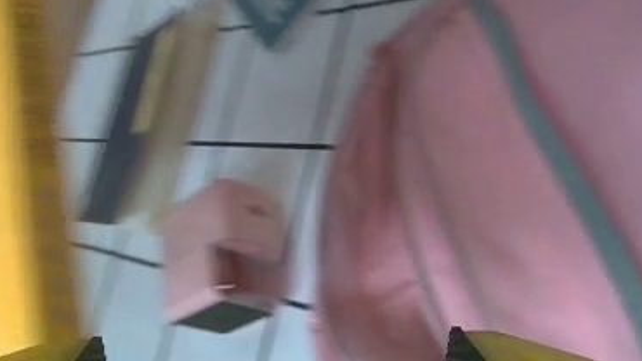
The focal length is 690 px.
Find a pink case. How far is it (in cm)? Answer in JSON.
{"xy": [228, 233], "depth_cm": 40.0}
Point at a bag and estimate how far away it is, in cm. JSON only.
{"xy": [575, 167], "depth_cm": 26.0}
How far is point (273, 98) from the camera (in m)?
0.50
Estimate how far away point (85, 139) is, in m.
0.69
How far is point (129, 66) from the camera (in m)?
0.65
